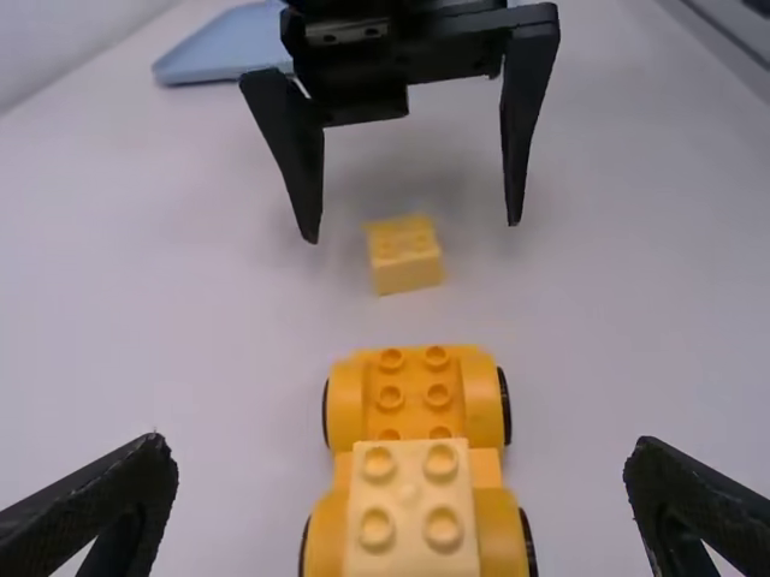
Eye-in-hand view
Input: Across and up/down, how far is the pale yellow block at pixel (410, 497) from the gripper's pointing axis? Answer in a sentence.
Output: In the end effector's frame, pointing the fingers straight at the pale yellow block at pixel (410, 497) calls for a shift of 0.3 cm right and 2.5 cm down.
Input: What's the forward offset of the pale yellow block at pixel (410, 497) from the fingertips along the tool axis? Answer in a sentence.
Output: Along the gripper's pointing direction, the pale yellow block at pixel (410, 497) lies ahead of the fingertips by 1.3 cm.
